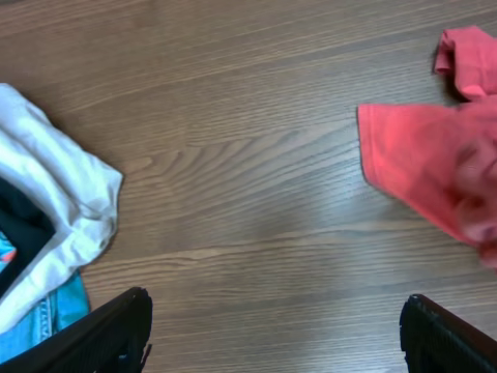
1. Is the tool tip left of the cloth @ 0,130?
Nope
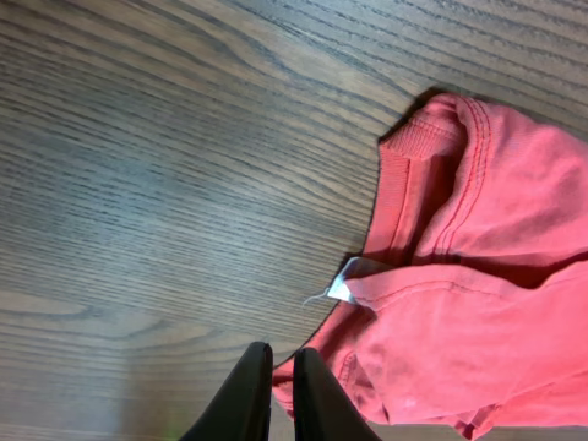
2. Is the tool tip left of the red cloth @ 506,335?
Yep
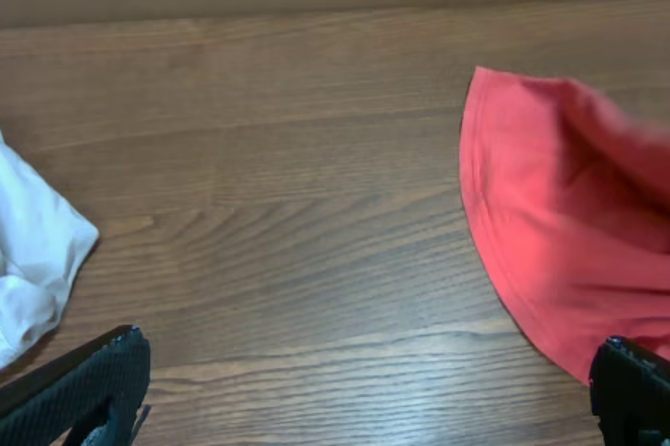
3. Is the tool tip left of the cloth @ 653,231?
Yep
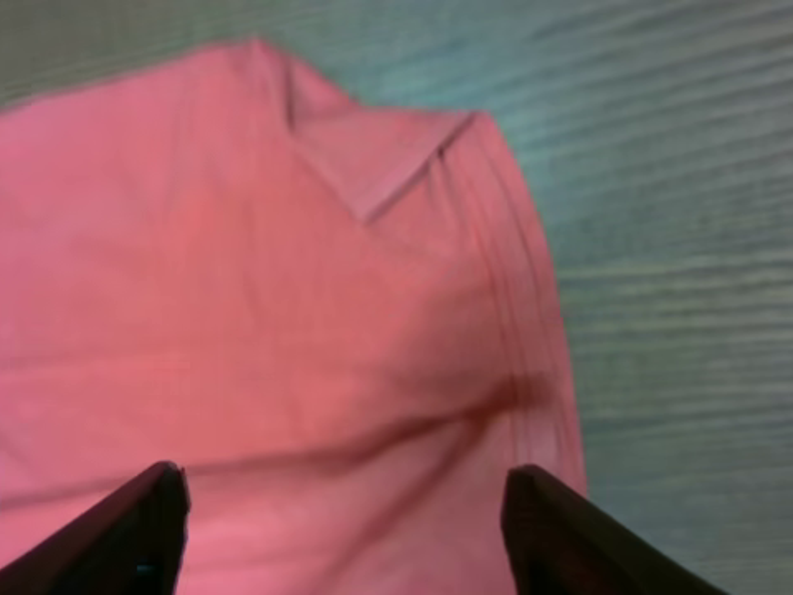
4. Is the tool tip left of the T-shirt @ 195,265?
Nope
